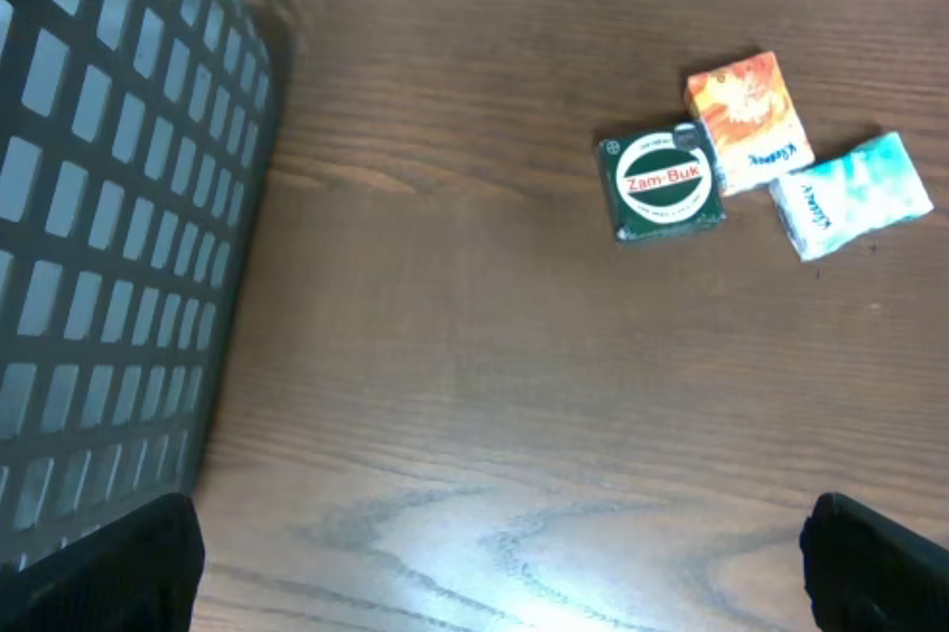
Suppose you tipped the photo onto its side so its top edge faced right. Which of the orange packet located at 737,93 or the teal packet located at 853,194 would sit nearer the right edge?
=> the orange packet
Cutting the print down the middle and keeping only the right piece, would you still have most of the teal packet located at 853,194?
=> yes
